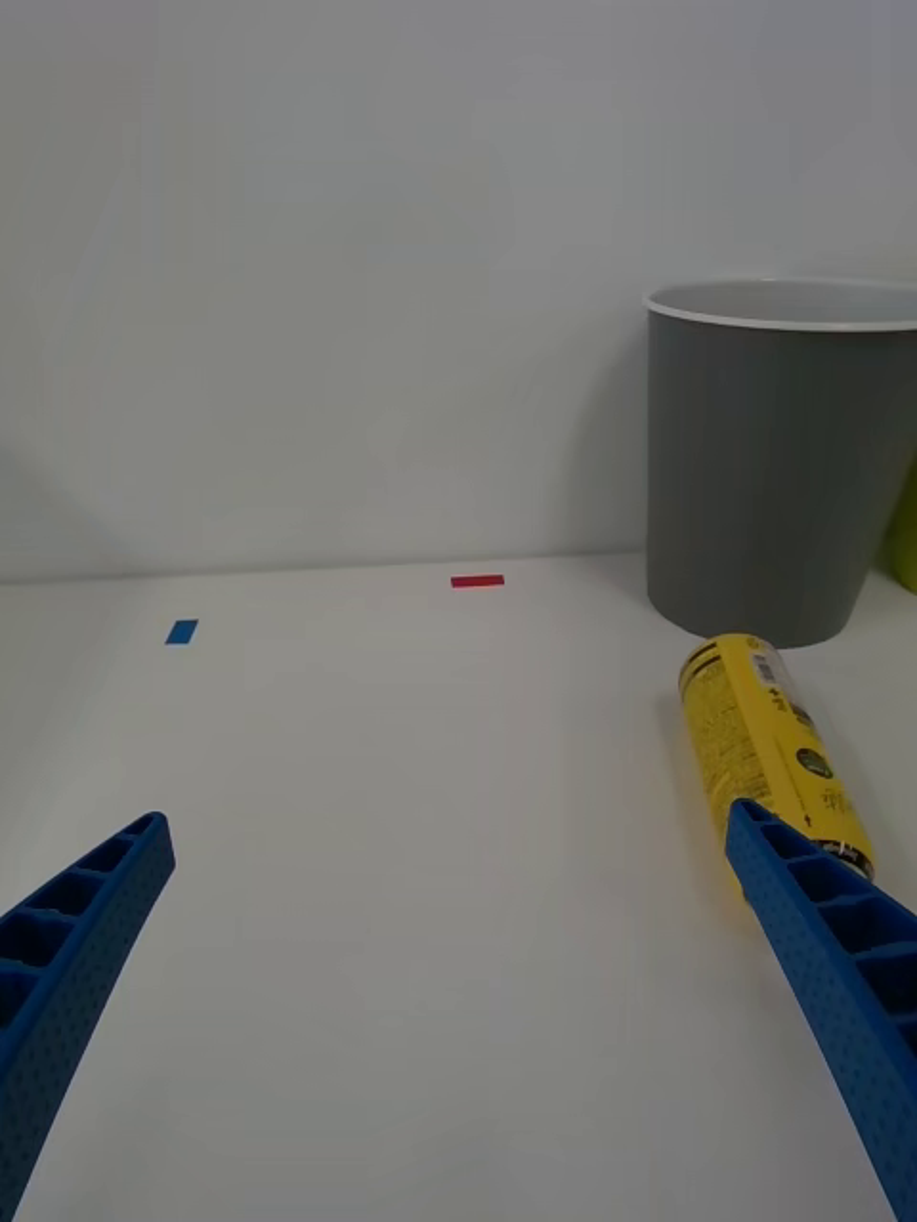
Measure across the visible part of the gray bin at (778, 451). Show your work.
Physical size ≈ 28.6 cm
Edges: (781, 281), (781, 646)
Apparent size = 646 - 281 = 365 px
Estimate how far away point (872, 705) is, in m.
0.482
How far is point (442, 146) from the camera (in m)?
0.527
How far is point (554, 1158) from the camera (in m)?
0.270
